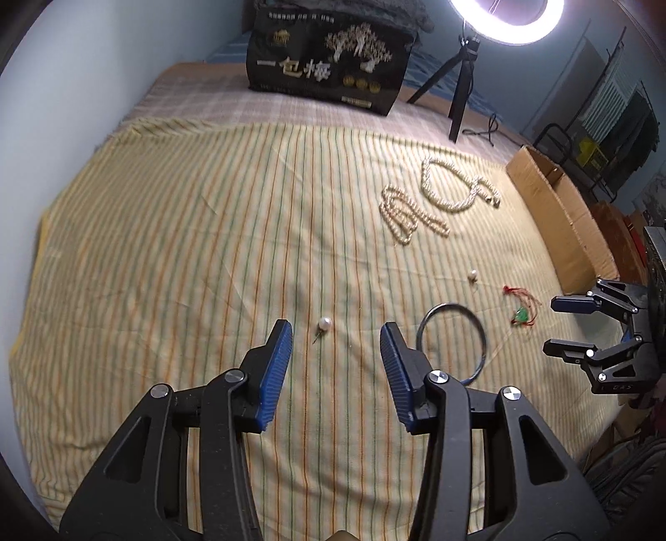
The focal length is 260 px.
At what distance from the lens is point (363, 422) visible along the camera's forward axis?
0.14 meters

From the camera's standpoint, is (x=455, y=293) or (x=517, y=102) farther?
(x=517, y=102)

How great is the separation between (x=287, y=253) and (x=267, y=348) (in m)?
0.11

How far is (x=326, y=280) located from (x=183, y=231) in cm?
12.1

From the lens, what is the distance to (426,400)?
0.07 m

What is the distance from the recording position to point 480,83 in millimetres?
1311

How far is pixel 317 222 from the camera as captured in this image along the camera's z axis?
0.21m

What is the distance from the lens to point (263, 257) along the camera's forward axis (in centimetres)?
18.5

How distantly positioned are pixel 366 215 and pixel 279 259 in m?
0.09

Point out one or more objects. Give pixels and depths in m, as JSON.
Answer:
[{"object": "pearl stud earring", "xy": [324, 323], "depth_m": 0.171}]

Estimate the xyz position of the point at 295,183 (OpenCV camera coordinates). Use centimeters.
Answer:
(-3.5, -7.4, 23.1)

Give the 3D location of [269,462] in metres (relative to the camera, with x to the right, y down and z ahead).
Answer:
(-0.039, 0.123, 0.118)

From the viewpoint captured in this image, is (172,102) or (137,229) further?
(172,102)

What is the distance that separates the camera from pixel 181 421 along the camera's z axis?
60 millimetres

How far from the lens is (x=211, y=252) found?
0.18 m

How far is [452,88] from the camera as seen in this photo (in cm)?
68.8

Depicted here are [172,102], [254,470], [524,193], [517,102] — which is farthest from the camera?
[517,102]

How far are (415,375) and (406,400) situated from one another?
11mm
